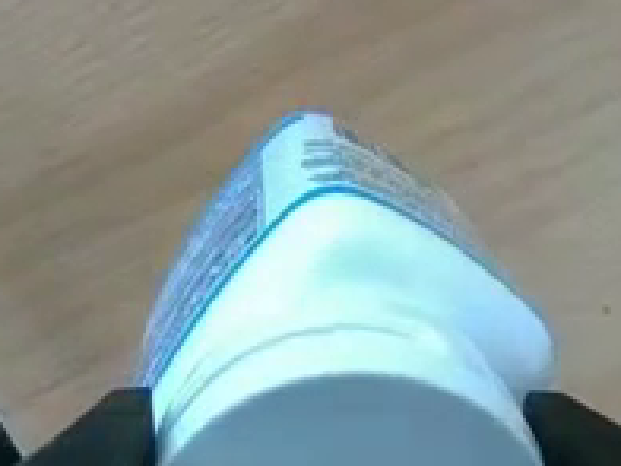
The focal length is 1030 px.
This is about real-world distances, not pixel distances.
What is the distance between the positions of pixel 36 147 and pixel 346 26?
59mm

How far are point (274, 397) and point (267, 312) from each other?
0.050ft

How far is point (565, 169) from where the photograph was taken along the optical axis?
0.621 feet

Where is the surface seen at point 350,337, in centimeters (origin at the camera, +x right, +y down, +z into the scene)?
(0.3, 0.9, 9.2)

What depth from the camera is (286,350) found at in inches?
3.62

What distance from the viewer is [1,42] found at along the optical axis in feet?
0.583

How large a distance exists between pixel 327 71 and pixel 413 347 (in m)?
0.100

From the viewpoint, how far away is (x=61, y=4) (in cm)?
17.8

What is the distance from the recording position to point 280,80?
18.3 cm

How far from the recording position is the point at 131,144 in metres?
0.181

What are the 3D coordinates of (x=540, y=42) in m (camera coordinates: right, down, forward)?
(0.041, -0.034, 0.188)

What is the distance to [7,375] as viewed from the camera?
0.180 metres

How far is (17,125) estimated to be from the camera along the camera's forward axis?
17.9cm

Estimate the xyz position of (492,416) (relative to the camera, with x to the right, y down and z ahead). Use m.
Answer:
(0.015, 0.016, 0.088)

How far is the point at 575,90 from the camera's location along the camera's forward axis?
0.189 m
